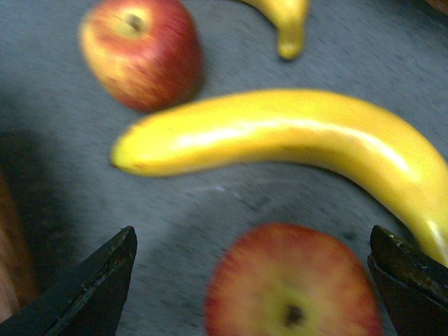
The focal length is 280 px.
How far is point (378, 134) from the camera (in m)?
0.14
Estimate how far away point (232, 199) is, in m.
0.17
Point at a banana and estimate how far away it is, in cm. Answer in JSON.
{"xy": [339, 133], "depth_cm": 14.2}
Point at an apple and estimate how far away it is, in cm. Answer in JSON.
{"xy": [288, 280], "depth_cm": 9.6}
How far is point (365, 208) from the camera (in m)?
0.16
